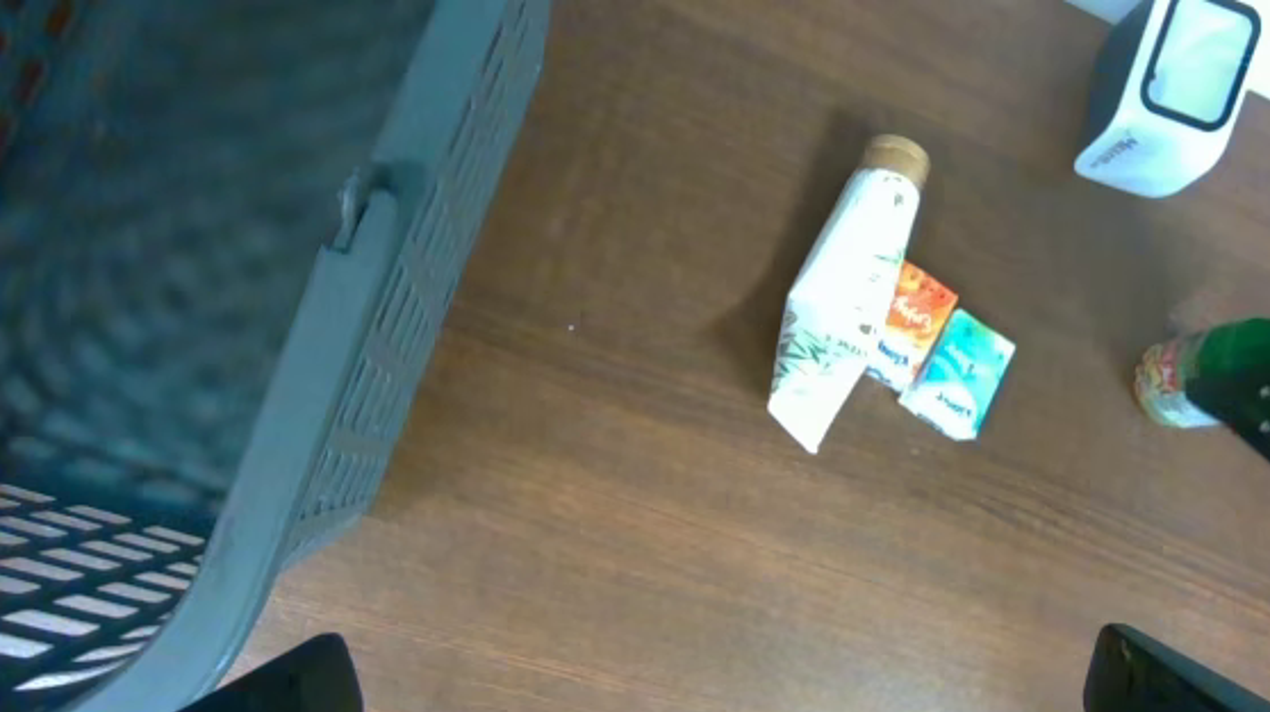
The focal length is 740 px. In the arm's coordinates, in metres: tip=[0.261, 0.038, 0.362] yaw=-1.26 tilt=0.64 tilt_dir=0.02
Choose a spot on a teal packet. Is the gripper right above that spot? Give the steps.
Teal packet: at (950, 394)
Spot straight below the gripper: (601, 554)
Error right in the image ≈ 0.222 m
Error up in the image ≈ 0.104 m
Image right, in the arm's axes = (cos(yaw), sin(yaw)) = (cos(-1.26), sin(-1.26)) = (0.306, -0.952)
Image up, in the arm's axes = (-sin(yaw), cos(yaw)) = (0.952, 0.306)
Move = error right * image right + error up * image up = 0.222 * (0.306, -0.952) + 0.104 * (0.952, 0.306) = (0.167, -0.180) m
Goal = tip + move = (0.261, 0.038) + (0.167, -0.180) = (0.428, -0.142) m
Length of the move = sqrt(0.167^2 + (-0.180)^2) = 0.246 m
Lined up (within 0.02 m)? 0.246 >= 0.02, so no
